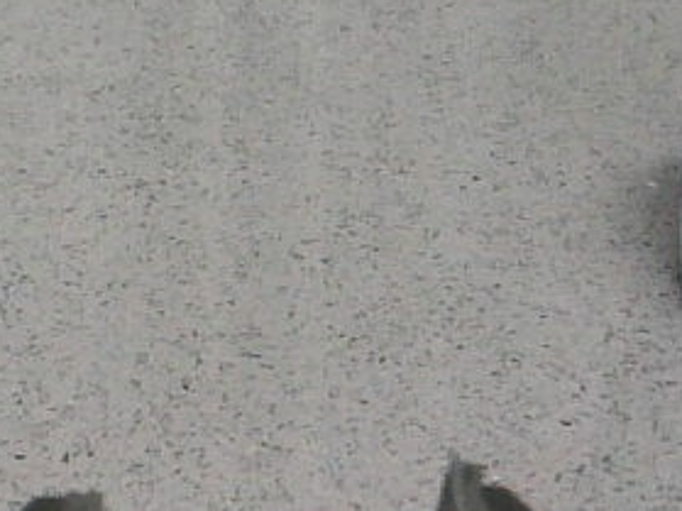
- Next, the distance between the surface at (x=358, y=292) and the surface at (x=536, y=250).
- 2.6 in.
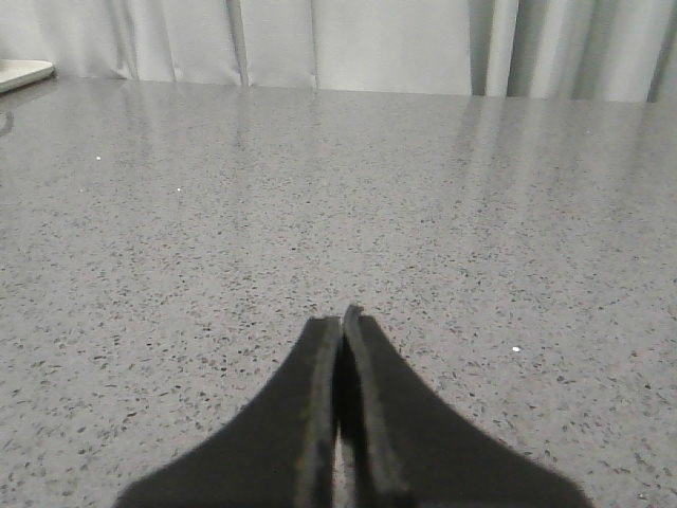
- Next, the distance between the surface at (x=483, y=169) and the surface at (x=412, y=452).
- 15.1 in.
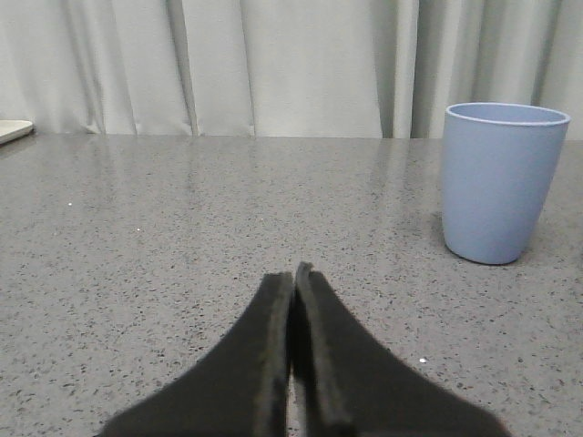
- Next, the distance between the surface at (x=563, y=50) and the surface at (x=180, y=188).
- 23.4 in.
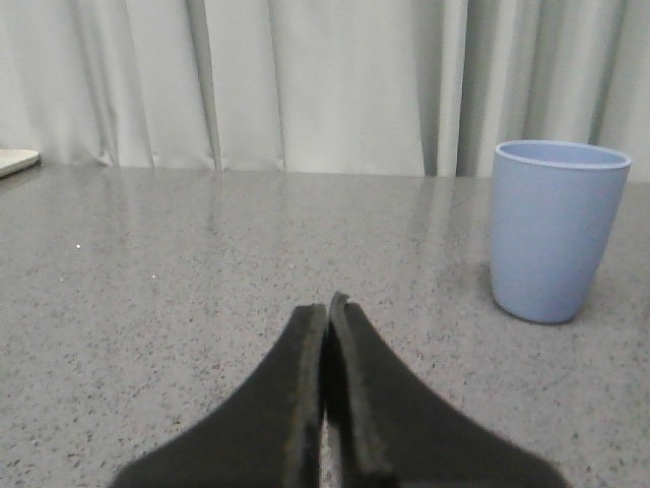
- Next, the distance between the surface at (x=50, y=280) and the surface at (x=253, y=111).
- 14.3 in.
